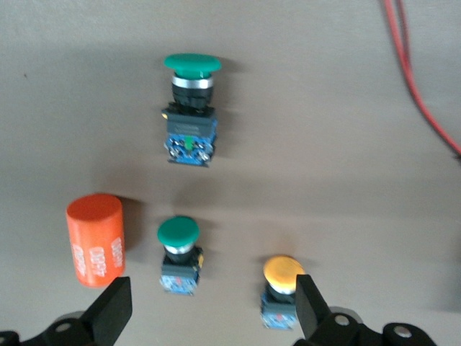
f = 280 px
Q1. If someone who confuses left with right were asked to point at the object on the right here, which would they point at, the orange cylinder at x=94, y=215 or the green-capped button at x=189, y=65?
A1. the orange cylinder

Q2. If you widened the canvas to add room next to the orange cylinder at x=94, y=215 on the side away from the green-capped button at x=189, y=65, which edge would you extend, right or left?
A2. left

Q3. To close the horizontal gap between the yellow button at x=282, y=268 and the gripper by moving only the gripper, should it be shifted right or left?
A3. right

